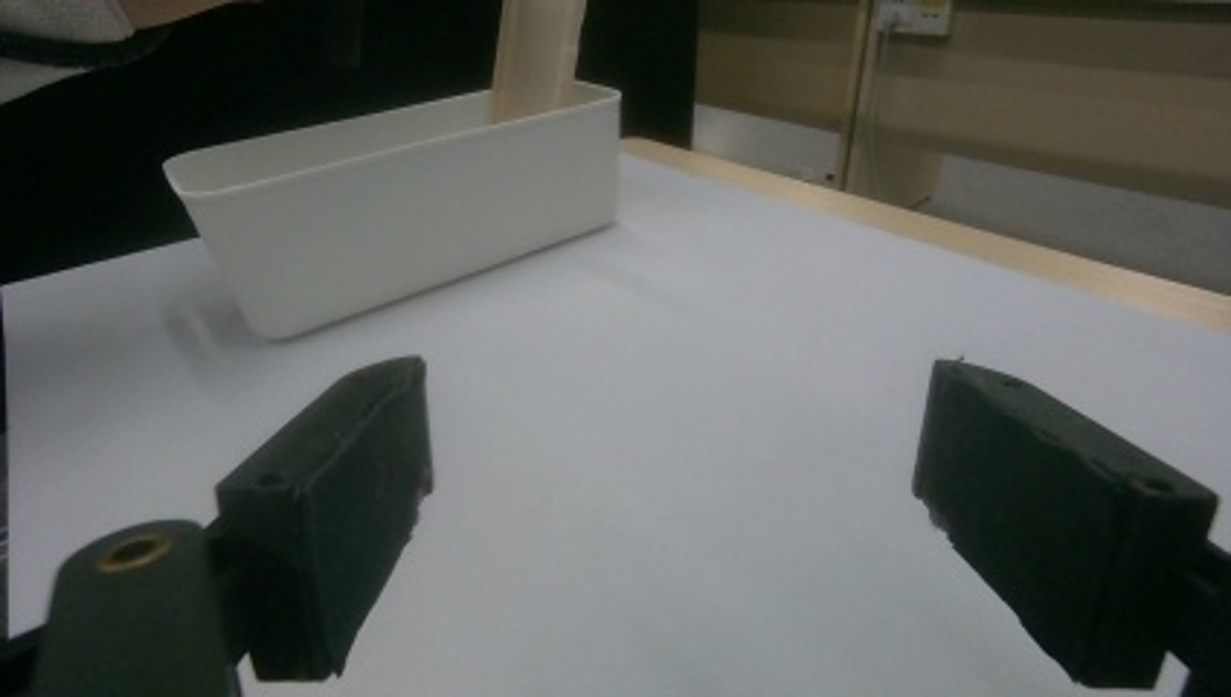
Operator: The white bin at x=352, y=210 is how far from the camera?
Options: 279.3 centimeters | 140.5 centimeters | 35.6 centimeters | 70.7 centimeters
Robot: 35.6 centimeters
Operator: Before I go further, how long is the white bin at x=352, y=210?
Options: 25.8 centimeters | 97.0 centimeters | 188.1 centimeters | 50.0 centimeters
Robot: 25.8 centimeters
